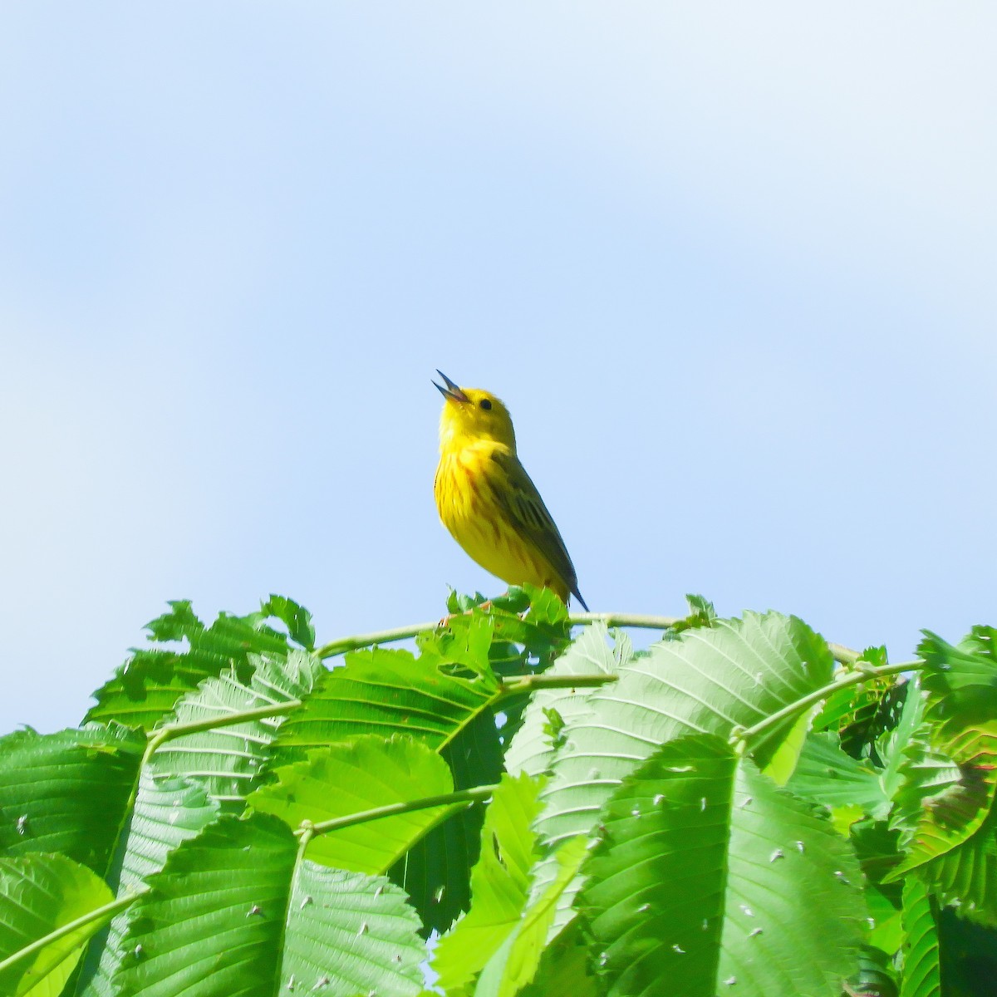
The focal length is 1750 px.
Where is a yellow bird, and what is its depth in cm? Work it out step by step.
Pixel: (497, 497)
Edge pixels: (437, 370), (584, 608)
Span in pixels = √((584 − 437)² + (608 − 370)²) = 280 px
Actual span ≈ 11.5 cm
Depth = focal length × actual span ÷ span in pixels = 1750 × 11.5 ÷ 280 = 71.9 cm
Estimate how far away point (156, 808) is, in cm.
33.8
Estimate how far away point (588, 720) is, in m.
0.32
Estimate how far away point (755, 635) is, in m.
0.33
